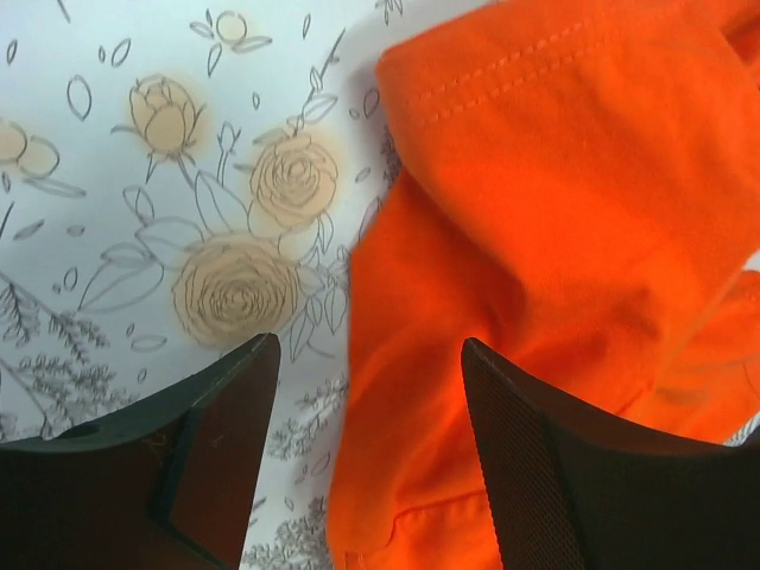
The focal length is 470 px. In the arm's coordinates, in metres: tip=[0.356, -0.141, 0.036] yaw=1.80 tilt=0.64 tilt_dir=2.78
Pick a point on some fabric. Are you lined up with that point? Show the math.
Fabric: pixel (568, 222)
Spot straight below the gripper: (346, 322)
Error right in the picture: about 0.054 m
Error up in the picture: about 0.041 m
Picture right, in the arm's axes = (cos(yaw), sin(yaw)) = (cos(1.80), sin(1.80)) = (-0.227, 0.974)
Picture up, in the arm's axes = (-sin(yaw), cos(yaw)) = (-0.974, -0.227)
Move = error right * picture right + error up * picture up = 0.054 * (-0.227, 0.974) + 0.041 * (-0.974, -0.227) = (-0.052, 0.043) m
Goal = tip + move = (0.356, -0.141) + (-0.052, 0.043) = (0.304, -0.098) m
Distance to move = sqrt((-0.052)^2 + 0.043^2) = 0.067 m
Lined up (within 0.02 m)? 0.067 >= 0.02, so no
